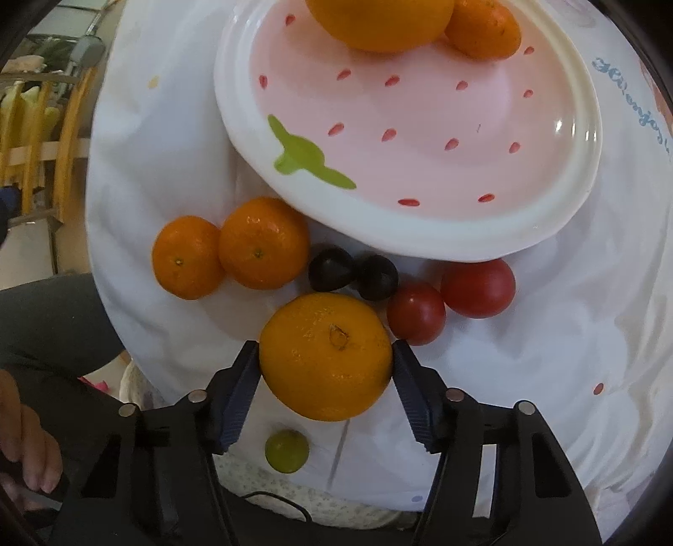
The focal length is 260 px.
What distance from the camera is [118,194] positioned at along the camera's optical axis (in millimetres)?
125

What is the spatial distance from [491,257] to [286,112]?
11.6 centimetres

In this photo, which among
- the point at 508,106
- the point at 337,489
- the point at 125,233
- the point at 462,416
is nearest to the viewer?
the point at 462,416

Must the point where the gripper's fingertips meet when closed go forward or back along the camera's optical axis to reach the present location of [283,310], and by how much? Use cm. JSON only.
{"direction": "back", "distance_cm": 2.0}

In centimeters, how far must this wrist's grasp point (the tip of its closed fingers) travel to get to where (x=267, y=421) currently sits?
7.9

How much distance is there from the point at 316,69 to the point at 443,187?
0.087 m

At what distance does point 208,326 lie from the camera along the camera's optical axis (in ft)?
0.488

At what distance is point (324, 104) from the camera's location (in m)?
0.106

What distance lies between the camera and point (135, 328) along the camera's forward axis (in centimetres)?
16.1

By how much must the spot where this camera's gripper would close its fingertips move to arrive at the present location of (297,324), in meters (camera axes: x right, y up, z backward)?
(-0.012, 0.019, 0.029)

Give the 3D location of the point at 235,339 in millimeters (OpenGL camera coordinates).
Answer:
(-55, -36, -148)

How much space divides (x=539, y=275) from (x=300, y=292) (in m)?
0.129

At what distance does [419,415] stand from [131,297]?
195 mm

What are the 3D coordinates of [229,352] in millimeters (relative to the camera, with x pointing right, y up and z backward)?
(-61, -46, -151)

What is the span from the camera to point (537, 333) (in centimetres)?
10.7

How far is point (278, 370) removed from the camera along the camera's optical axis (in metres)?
0.097

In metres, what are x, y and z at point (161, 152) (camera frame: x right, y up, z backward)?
(-0.093, 0.072, -0.112)

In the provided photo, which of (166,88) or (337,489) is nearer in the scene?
(166,88)

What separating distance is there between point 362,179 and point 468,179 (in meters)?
0.052

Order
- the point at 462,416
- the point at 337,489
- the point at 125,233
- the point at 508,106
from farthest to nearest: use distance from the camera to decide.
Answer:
the point at 337,489 > the point at 125,233 > the point at 508,106 > the point at 462,416

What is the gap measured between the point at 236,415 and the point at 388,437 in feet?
0.343

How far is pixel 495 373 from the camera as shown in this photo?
118 mm

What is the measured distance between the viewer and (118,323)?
0.552 feet

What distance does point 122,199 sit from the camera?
12.6 cm

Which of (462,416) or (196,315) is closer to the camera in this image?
(462,416)

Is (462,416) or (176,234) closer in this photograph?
(462,416)

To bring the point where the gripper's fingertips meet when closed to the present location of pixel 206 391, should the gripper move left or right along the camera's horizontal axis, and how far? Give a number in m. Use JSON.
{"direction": "left", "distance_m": 0.043}
